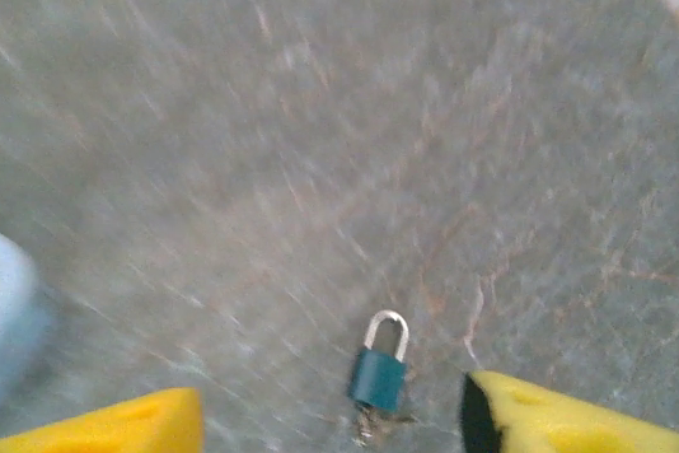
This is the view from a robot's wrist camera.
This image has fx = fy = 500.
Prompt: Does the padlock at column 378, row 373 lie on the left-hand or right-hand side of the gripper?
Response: right

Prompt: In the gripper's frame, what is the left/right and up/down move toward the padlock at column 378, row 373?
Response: 2 centimetres to the right, 10 centimetres down

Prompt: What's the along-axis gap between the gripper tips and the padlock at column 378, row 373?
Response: 12 centimetres

